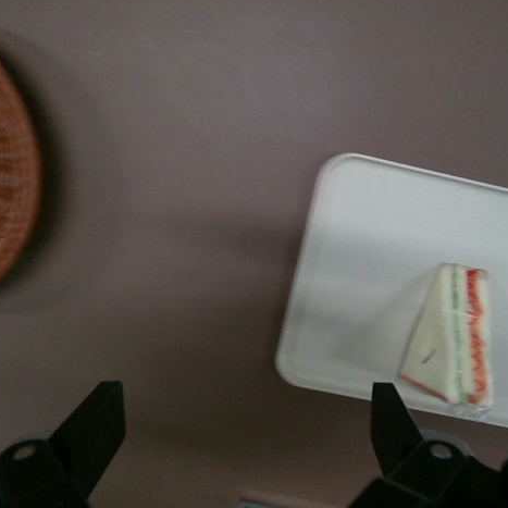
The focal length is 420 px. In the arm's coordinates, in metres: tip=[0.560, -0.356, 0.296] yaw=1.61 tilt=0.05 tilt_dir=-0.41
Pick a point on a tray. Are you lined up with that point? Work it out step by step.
Tray: pixel (386, 220)
Where the gripper would land: (275, 242)
Offset right in the image: about 0.117 m
Offset up in the image: about 0.023 m
Image right, in the arm's axes = (cos(yaw), sin(yaw)) = (cos(1.61), sin(1.61)) = (-0.039, 0.999)
Image up, in the arm's axes = (-sin(yaw), cos(yaw)) = (-0.999, -0.039)
Move = offset right * image right + offset up * image up = 0.117 * (-0.039, 0.999) + 0.023 * (-0.999, -0.039) = (-0.028, 0.116) m
Target = tip + move = (0.560, -0.356) + (-0.028, 0.116) = (0.532, -0.240) m
Distance to move = sqrt((-0.028)^2 + 0.116^2) = 0.119 m
Lined up (within 0.02 m)? 0.119 >= 0.02, so no
